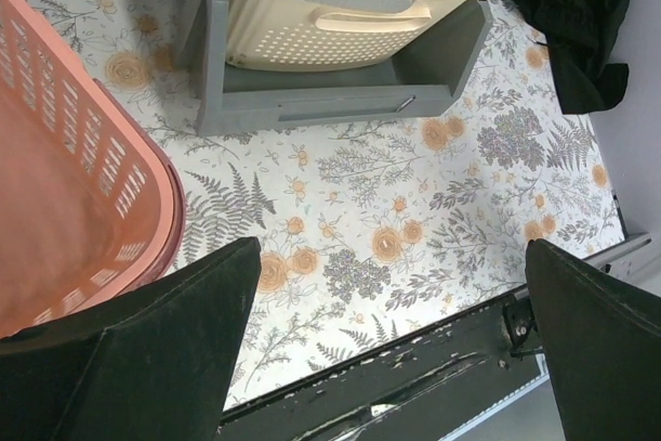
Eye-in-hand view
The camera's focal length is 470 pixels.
1. In the picture, does the path from the pink basket located at <62, 204> to the grey tray located at <406, 88> go down or up?
Options: up | down
up
2. Compared to the grey tray located at <406, 88>, does the pink basket located at <62, 204> lie to the left or the right in this wrist-camera image?
Options: right | left
left
